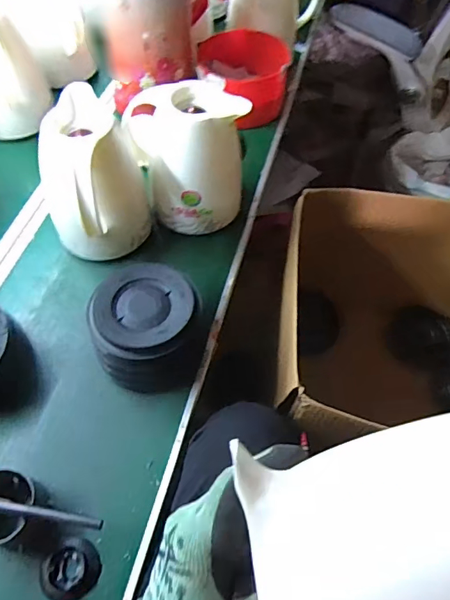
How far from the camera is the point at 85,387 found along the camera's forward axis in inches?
22.69

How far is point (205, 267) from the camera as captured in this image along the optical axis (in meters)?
0.700

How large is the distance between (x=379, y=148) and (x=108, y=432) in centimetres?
152.4

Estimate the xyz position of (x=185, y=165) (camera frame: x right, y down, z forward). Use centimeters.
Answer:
(-5.4, -18.1, 62.4)

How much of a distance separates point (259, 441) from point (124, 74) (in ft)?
2.181

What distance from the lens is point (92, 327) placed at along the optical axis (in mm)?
544

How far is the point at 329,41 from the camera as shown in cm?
131.8

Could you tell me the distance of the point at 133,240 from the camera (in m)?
0.686

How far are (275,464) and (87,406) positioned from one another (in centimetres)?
35.0

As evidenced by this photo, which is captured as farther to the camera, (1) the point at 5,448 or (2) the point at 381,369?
(2) the point at 381,369

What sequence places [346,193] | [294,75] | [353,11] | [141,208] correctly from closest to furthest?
[141,208]
[346,193]
[294,75]
[353,11]

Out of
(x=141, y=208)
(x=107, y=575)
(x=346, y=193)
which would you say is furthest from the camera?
(x=346, y=193)

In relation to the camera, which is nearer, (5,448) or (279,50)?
(5,448)

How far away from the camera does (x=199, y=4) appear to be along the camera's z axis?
798mm

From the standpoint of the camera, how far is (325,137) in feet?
5.495

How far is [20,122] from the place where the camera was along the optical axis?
0.778m

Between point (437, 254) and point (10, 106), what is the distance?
86.8cm

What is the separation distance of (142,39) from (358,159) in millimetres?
1150

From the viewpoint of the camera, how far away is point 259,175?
825 mm

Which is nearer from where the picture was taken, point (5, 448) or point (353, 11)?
point (5, 448)

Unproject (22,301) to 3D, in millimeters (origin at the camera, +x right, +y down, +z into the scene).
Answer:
(-268, 2, 614)

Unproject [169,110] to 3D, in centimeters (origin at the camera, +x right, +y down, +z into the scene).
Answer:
(-7.4, -25.2, 61.7)

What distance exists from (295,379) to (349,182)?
1320 mm
